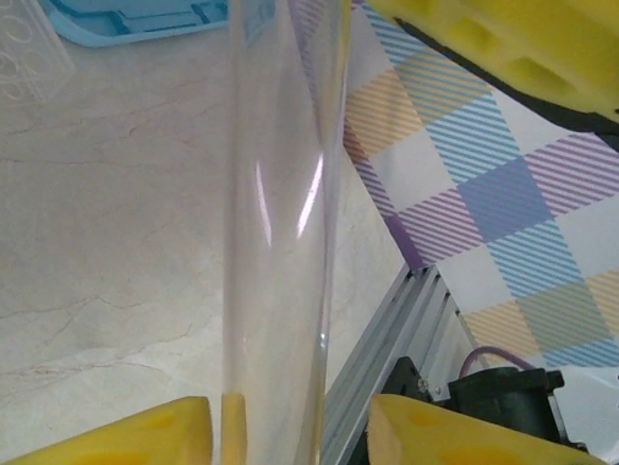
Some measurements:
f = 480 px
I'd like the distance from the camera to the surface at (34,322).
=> roughly 22.2 centimetres
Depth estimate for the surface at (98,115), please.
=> roughly 30.1 centimetres
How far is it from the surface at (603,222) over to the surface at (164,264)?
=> roughly 52.7 centimetres
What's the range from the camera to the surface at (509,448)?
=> roughly 7.0 centimetres
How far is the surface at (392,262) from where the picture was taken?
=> roughly 58.1 centimetres
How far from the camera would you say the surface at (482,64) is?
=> roughly 7.8 centimetres
